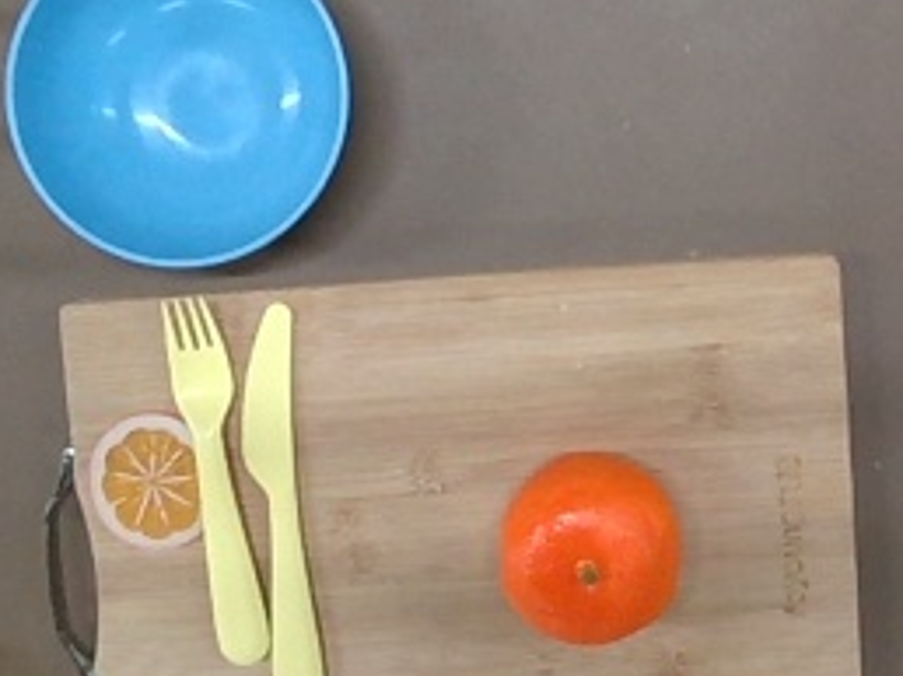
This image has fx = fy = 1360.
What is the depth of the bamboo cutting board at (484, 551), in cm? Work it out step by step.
Real size ≈ 32.1 cm
Edge pixels: (96, 574), (850, 530)
Size in the image = √((850 − 96)² + (574 − 530)²) = 755 px
Distance = focal length × real size ÷ size in the image = 1360 × 32.1 ÷ 755 = 57.8 cm
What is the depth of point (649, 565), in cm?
52.0
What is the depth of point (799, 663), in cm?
57.6
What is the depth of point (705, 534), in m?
0.573
